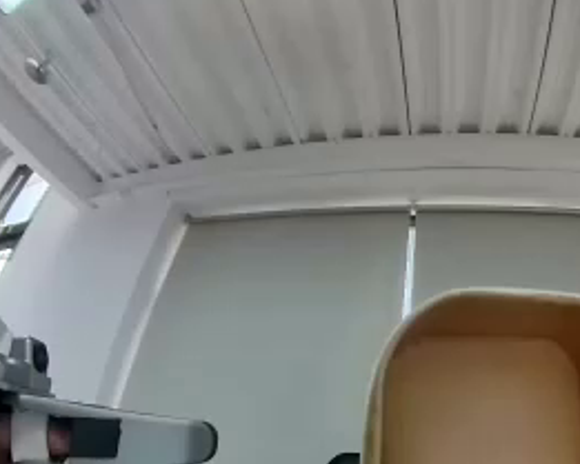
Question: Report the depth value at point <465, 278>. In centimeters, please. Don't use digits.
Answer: one hundred sixty centimetres

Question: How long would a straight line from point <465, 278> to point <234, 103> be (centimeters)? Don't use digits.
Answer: one hundred seventy-one centimetres

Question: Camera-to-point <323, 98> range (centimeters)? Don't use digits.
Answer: one hundred ninety-six centimetres

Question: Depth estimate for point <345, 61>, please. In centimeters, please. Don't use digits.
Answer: one hundred seventy-four centimetres

